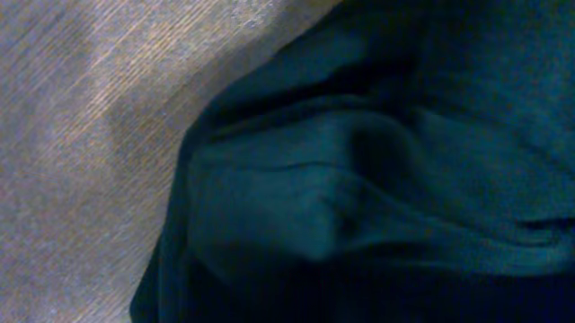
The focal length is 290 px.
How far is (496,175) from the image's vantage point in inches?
4.63

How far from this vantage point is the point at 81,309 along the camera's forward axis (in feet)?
0.401

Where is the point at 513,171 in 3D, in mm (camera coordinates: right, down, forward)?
(93, 5, 118)

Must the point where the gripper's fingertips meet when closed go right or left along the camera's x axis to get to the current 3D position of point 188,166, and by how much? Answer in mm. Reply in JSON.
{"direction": "left", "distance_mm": 36}

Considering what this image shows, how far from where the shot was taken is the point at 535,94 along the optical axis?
116 mm

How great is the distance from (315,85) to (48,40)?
0.109 m

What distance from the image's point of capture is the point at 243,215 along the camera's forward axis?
0.109 meters

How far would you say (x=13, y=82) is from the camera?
0.382 feet

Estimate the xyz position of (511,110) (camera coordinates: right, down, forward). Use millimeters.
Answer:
(91, -20, 116)

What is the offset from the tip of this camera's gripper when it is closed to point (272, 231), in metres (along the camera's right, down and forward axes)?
(-0.004, -0.008, 0.016)

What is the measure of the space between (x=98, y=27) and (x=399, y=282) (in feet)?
0.539

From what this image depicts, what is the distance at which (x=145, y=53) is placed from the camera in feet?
0.389

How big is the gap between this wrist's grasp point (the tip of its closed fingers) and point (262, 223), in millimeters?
21

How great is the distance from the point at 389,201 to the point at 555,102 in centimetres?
7.8

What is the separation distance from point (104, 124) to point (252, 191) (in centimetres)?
6.8

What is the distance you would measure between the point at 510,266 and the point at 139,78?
176 mm

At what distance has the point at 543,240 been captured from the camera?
0.398 feet

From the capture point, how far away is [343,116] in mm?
110

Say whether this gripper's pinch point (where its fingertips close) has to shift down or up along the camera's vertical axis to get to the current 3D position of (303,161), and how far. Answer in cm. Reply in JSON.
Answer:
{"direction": "up", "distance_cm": 3.4}

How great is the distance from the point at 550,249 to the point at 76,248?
0.654 feet

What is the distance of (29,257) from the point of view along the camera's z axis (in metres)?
0.120

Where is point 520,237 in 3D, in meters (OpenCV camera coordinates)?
(0.099, 0.032, 0.121)
